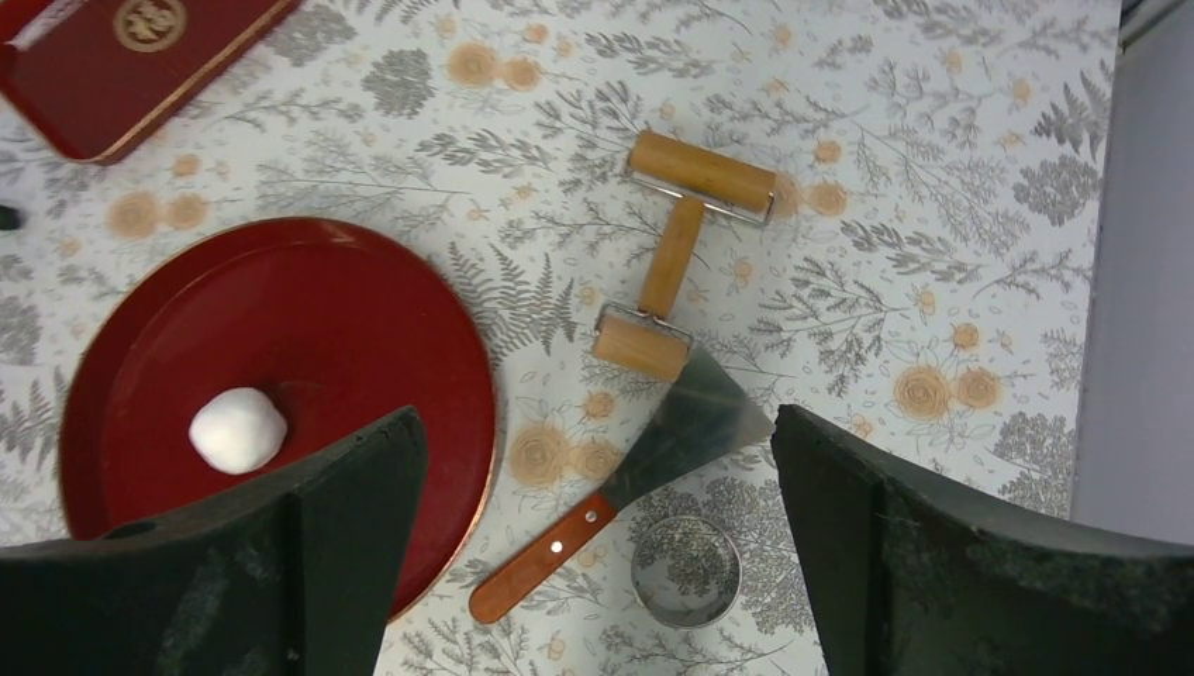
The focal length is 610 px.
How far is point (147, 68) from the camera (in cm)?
48.7
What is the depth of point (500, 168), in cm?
47.1
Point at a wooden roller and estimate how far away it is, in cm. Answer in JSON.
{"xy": [676, 254], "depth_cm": 43.0}
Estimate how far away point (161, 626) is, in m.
0.061
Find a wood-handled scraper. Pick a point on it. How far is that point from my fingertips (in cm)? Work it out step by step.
Where the fingertips would meet: pixel (599, 420), depth ≈ 14.9 cm
Wood-handled scraper: pixel (620, 486), depth ≈ 42.3 cm
Forward = object depth − fingertip depth = 42.3 − 14.9 = 27.4 cm
Right of the fingertips ≈ 1.3 cm
Down from the fingertips ≈ 8.0 cm
Distance = √(forward² + right² + down²) = √(27.4² + 1.3² + 8.0²) = 28.6 cm
